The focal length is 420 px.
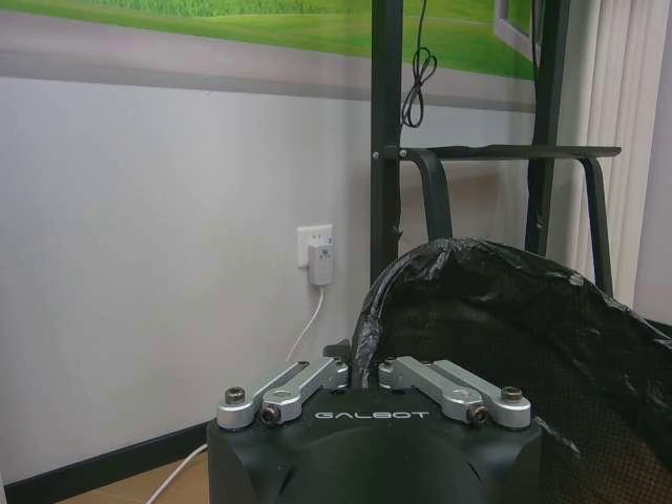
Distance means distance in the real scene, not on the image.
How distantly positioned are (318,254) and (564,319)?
2.001ft

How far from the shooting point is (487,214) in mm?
1132

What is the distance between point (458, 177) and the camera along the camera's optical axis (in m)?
1.049

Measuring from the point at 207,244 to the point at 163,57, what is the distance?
1.046 feet

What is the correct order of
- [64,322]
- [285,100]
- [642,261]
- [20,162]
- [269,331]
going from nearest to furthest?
[20,162], [64,322], [285,100], [269,331], [642,261]

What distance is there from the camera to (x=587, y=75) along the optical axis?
102.3 centimetres

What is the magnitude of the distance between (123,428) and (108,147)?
0.497 metres

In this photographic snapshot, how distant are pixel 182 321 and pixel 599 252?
3.023 ft

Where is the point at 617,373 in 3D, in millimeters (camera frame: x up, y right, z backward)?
(-72, 174, -255)

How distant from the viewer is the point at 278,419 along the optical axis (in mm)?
141

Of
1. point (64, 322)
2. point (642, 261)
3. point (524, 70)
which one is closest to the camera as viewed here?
point (64, 322)

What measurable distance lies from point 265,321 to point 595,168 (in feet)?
2.682

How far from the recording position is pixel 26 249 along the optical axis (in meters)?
0.623

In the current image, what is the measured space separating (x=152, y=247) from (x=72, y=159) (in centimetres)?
18.0

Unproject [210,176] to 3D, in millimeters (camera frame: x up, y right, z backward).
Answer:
(146, -229, -741)

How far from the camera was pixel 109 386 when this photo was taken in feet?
2.366

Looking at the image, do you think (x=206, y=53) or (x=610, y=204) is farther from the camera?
(x=610, y=204)

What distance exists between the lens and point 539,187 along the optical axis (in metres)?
1.048

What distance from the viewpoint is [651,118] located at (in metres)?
1.191

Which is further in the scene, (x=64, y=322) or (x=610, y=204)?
(x=610, y=204)

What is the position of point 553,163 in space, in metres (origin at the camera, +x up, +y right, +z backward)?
(0.255, 0.581, -1.105)

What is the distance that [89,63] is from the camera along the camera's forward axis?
61.9 centimetres

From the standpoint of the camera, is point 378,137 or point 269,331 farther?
point 269,331
